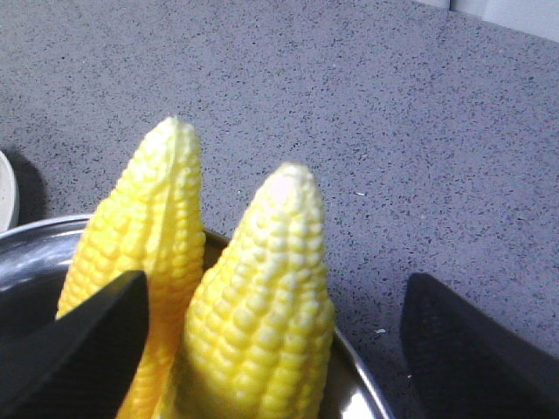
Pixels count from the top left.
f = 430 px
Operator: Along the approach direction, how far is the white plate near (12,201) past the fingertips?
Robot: 8.1 in
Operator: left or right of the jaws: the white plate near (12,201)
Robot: left
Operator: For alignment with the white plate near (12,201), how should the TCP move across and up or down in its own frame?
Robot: left by 7.8 in and down by 2.0 in
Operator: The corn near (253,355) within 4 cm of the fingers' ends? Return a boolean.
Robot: true
